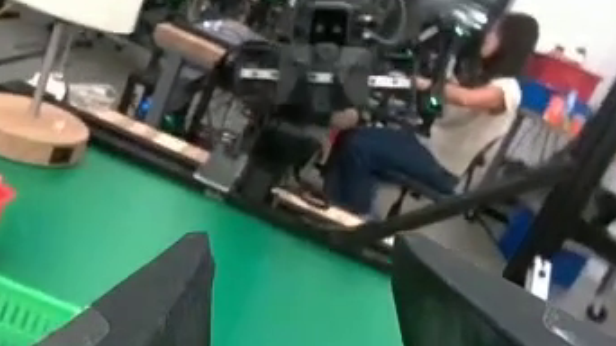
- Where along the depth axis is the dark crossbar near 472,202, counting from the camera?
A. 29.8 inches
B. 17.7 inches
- A. 29.8 inches
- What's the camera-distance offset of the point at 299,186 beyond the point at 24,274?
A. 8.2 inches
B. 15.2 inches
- B. 15.2 inches
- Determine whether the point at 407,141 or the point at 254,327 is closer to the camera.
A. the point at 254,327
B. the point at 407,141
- A. the point at 254,327
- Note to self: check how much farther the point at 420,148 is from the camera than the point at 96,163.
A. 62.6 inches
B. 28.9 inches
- A. 62.6 inches
